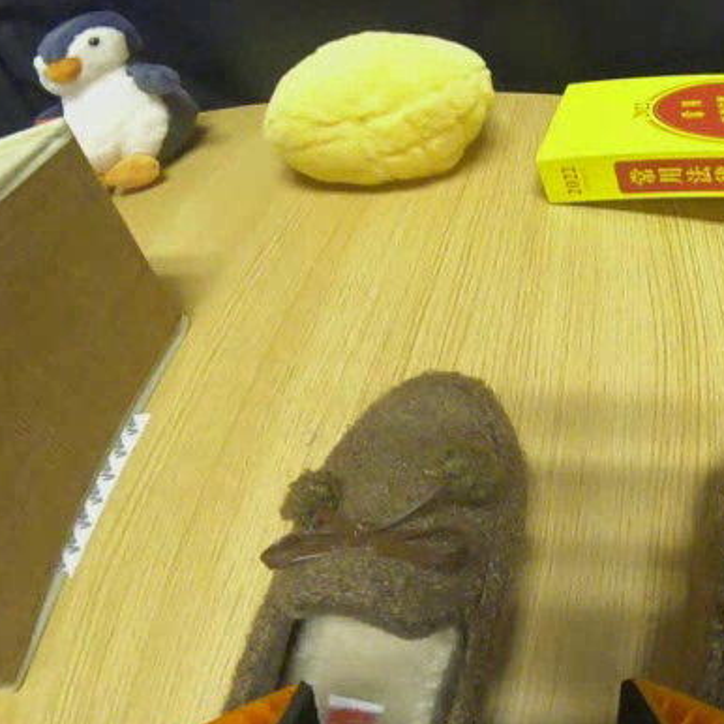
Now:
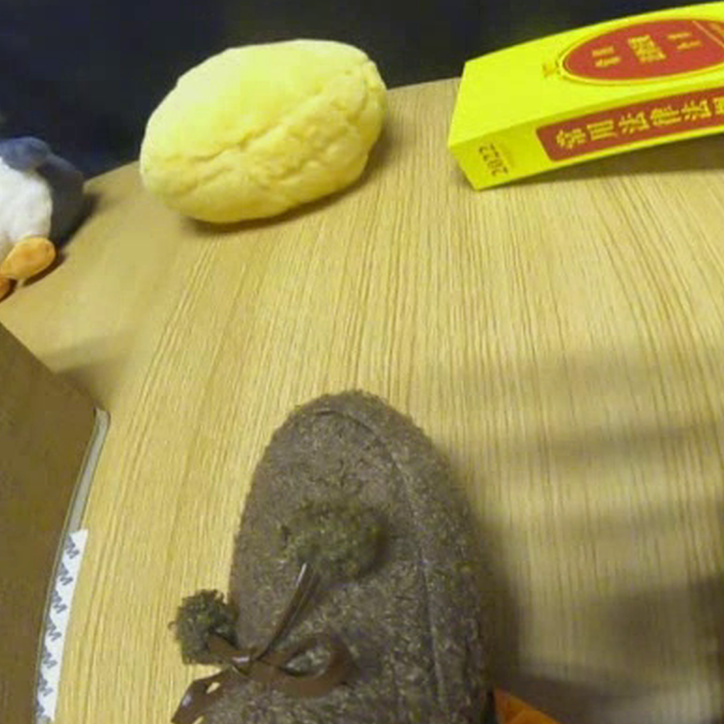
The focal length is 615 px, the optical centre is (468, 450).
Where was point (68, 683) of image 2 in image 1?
[97, 544]
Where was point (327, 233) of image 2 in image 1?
[413, 210]
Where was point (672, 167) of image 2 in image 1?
[723, 219]
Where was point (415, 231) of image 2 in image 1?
[490, 226]
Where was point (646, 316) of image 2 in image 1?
[666, 339]
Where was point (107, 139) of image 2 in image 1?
[220, 79]
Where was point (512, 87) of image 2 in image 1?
[604, 118]
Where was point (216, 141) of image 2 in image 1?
[340, 112]
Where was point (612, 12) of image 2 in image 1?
[711, 66]
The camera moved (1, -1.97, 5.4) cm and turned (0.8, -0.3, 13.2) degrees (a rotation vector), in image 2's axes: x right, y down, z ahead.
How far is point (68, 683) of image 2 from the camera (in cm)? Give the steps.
In image 1: (97, 544)
Lens distortion: too large to triangulate
Depth ≈ 22.0 cm
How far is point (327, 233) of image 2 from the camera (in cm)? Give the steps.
In image 1: (413, 210)
Lens distortion: too large to triangulate
Depth ≈ 34.8 cm
